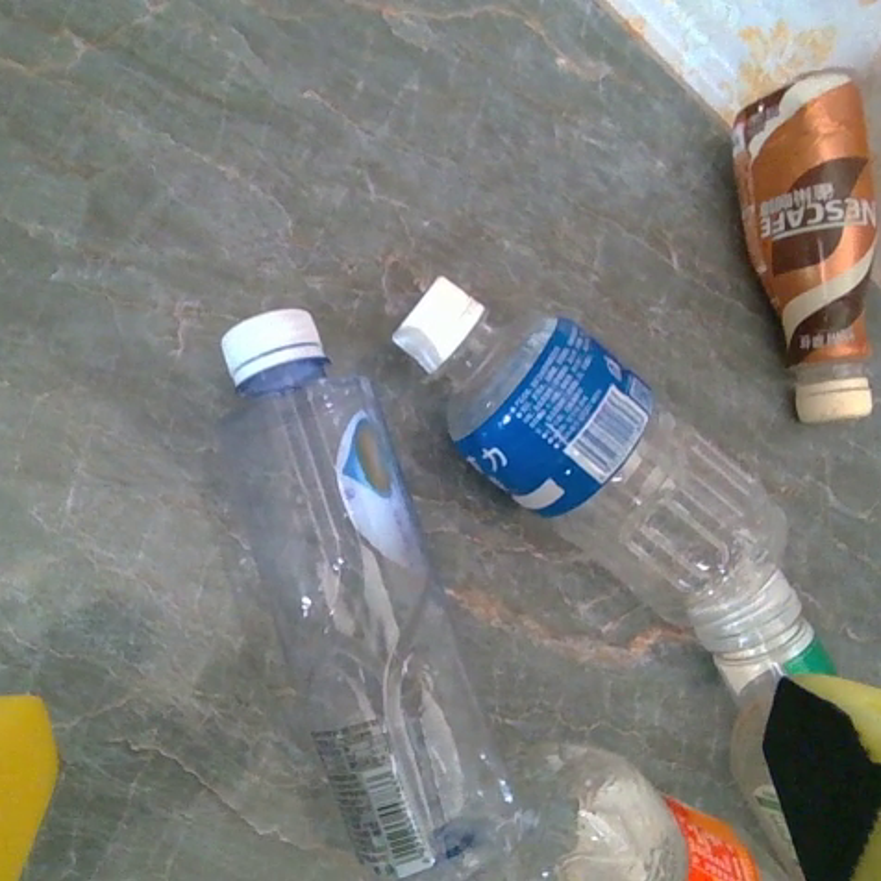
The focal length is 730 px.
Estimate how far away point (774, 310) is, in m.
0.385
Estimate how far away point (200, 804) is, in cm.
23.0
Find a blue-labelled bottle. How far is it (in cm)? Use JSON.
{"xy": [389, 713], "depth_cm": 20.8}
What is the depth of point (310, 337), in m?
0.238
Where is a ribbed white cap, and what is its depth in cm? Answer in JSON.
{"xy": [446, 315], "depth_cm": 25.4}
